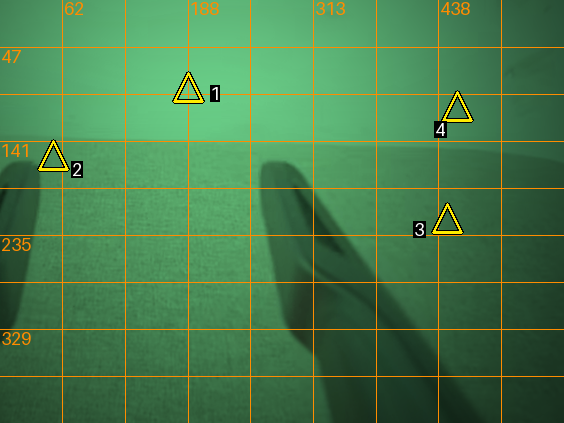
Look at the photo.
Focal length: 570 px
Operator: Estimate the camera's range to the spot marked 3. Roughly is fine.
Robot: 39 cm
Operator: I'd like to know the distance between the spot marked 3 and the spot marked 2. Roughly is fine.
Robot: 28 cm
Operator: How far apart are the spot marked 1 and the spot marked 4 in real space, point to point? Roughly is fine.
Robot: 29 cm
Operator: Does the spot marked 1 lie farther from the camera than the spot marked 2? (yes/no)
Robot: yes
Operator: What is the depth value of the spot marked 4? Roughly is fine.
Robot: 64 cm
